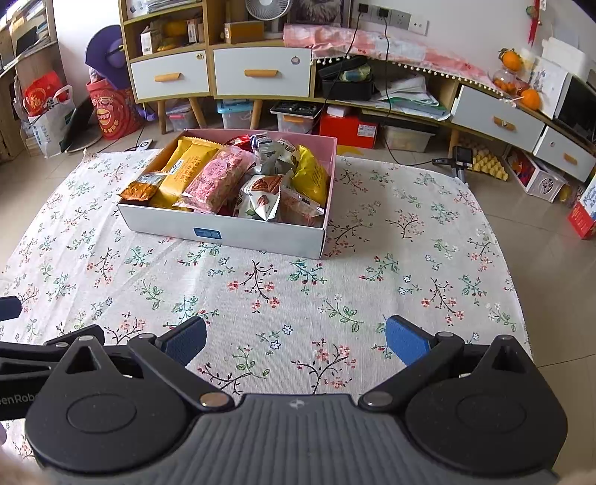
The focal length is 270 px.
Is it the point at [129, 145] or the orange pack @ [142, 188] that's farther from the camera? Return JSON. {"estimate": "point at [129, 145]"}
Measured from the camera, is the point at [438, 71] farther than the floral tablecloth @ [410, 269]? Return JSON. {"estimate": true}
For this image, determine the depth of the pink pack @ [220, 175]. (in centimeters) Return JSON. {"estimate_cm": 27.7}
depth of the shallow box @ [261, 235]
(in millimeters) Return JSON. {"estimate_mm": 280}
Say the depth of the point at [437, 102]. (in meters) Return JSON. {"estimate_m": 0.845}
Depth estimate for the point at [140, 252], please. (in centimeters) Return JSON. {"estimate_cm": 30.0}
